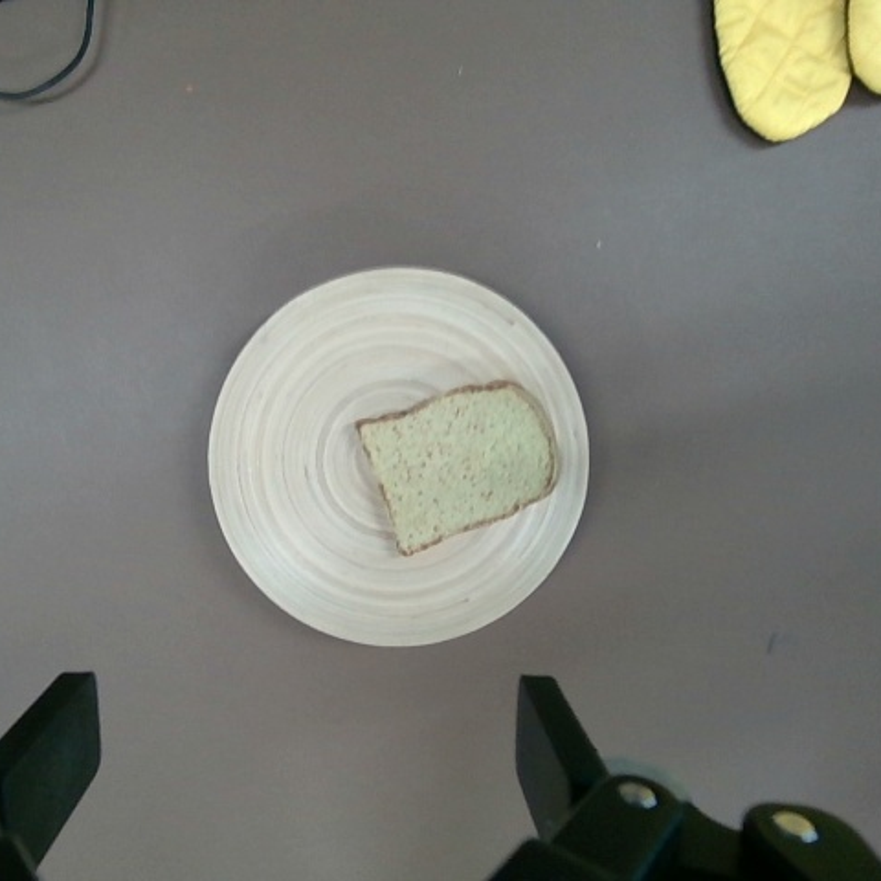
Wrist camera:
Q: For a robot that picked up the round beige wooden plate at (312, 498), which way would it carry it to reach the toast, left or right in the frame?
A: right
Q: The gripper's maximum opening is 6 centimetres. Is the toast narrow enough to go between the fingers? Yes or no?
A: No.
